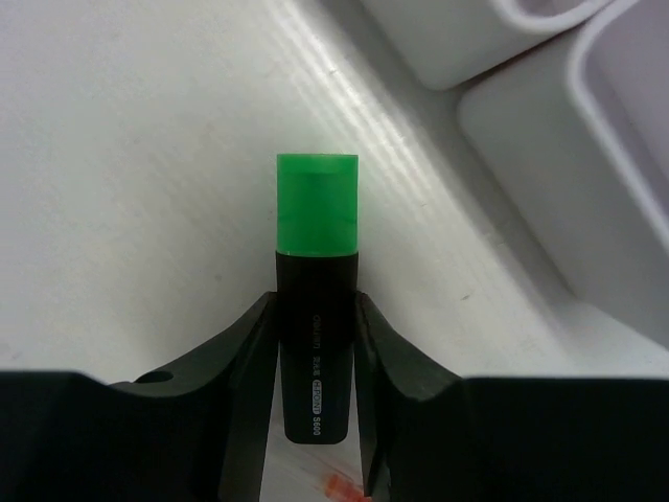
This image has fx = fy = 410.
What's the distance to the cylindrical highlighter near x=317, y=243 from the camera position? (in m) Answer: Approx. 0.126m.
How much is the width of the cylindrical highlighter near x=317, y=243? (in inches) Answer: Approx. 1.0in.
